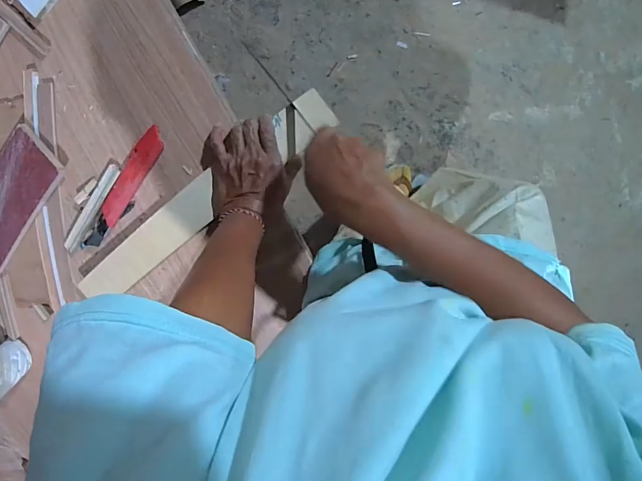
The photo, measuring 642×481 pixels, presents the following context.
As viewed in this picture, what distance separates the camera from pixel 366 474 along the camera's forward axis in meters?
0.153

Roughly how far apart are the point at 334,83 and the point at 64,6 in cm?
87.2

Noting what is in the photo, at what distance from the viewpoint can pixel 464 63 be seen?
45.53 inches

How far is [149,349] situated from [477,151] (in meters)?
1.244

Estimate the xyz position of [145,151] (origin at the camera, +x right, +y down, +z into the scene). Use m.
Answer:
(-0.210, -0.108, 0.458)

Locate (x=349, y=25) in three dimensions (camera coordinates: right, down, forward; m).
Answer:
(0.097, -0.649, 1.122)

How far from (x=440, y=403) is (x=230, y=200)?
1.086ft

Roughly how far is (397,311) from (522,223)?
0.421 meters

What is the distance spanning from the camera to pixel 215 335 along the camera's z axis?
25.1cm

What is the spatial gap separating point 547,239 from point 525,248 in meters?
0.188

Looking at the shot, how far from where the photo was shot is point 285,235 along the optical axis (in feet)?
1.607

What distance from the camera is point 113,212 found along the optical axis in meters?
0.462

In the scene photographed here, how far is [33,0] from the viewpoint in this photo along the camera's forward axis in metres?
0.377

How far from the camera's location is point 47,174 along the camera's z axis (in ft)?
1.421

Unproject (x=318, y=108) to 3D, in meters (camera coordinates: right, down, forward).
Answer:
(-0.001, -0.148, 0.444)

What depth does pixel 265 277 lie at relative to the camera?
1.633 feet

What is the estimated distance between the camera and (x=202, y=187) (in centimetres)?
46.9
